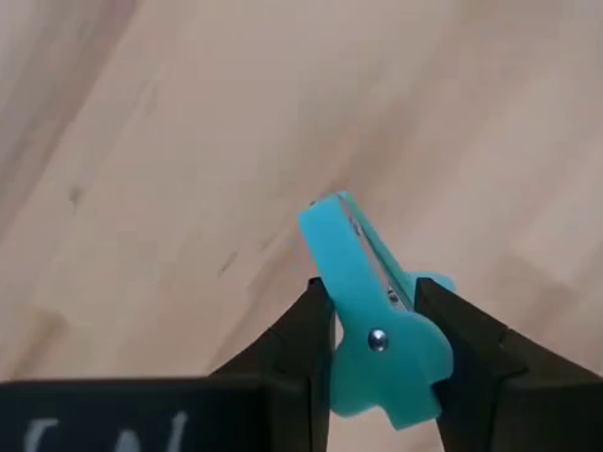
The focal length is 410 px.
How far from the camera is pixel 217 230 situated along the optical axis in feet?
0.643

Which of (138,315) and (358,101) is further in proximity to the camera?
(138,315)

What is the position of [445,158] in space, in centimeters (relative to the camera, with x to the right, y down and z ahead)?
(6.6, -3.1, 18.2)

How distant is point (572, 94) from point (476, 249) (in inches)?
3.24

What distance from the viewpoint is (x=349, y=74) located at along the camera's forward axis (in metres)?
0.175

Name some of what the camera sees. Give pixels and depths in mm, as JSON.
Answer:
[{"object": "small teal remover", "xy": [374, 339], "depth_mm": 83}]

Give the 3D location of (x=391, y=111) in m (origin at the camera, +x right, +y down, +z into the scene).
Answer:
(0.040, -0.051, 0.178)

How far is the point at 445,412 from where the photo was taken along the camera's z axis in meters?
0.079

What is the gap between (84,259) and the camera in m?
0.203

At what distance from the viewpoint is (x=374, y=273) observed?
0.088 metres

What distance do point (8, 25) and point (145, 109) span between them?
2.38 inches

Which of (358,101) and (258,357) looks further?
(358,101)

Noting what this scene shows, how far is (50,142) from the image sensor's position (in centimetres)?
18.9

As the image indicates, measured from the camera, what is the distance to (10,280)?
8.15 inches

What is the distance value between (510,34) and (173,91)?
147mm

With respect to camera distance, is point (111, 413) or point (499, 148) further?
point (499, 148)

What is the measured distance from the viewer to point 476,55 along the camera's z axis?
0.170 meters
